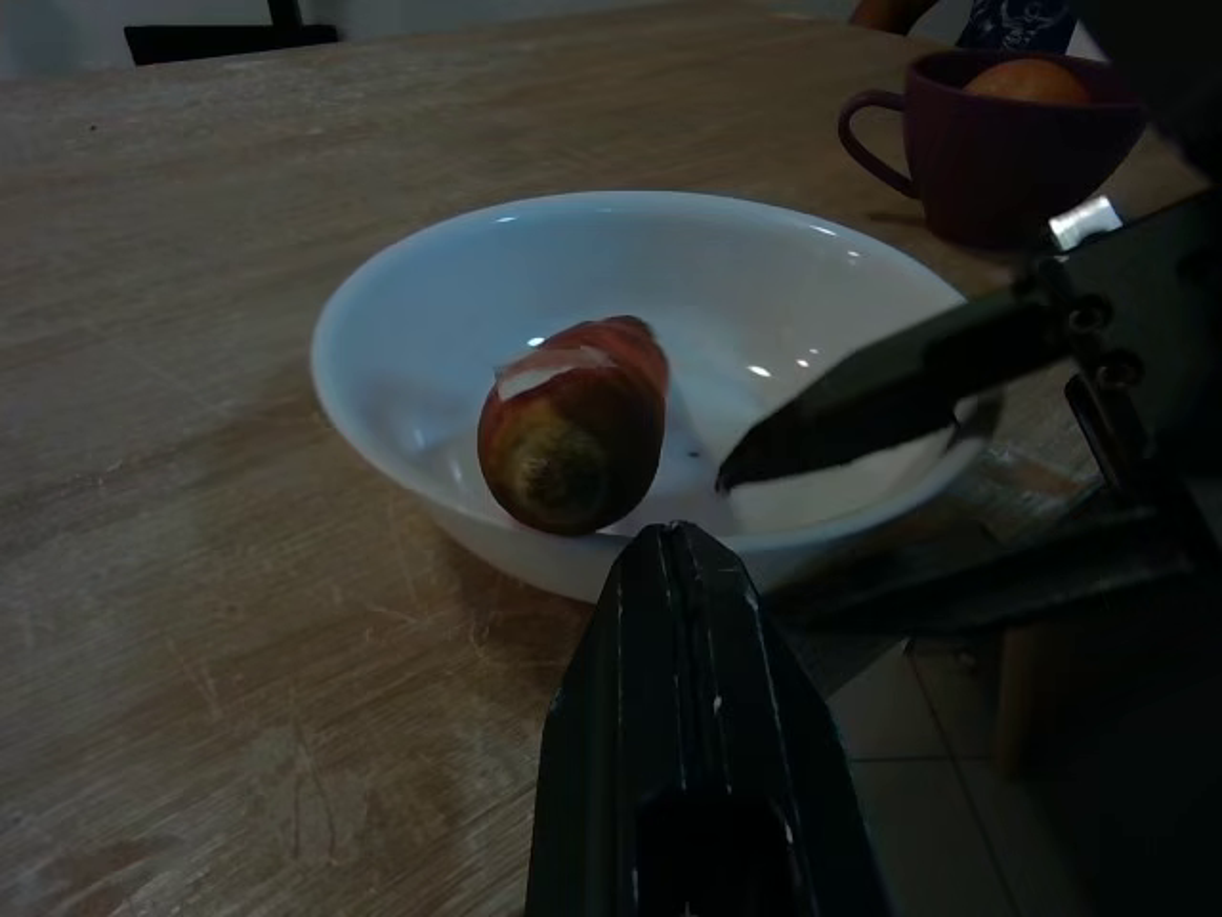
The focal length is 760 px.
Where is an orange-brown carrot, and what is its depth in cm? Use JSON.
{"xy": [573, 423], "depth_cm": 11.6}
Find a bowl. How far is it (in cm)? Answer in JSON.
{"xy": [382, 327], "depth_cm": 19.4}
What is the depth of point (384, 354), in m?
0.191
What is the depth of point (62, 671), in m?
0.159
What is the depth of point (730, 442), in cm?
21.3
